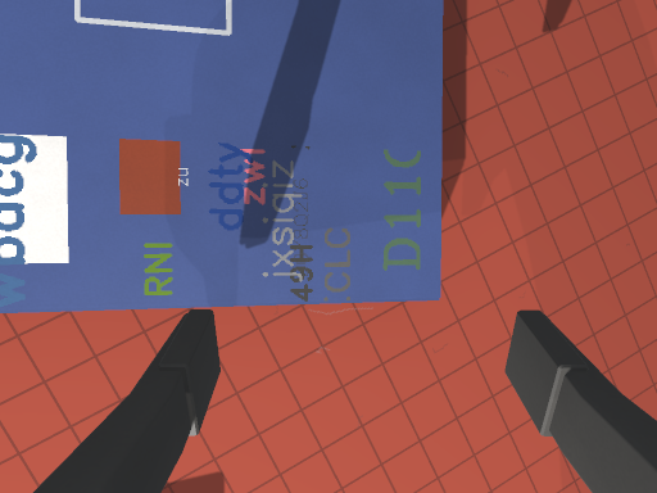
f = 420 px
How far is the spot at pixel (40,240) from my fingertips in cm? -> The gap is 10.0cm.
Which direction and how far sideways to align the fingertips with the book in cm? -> About 4.5cm to the left.
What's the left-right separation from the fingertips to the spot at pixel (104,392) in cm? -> Just about 9.2cm to the left.
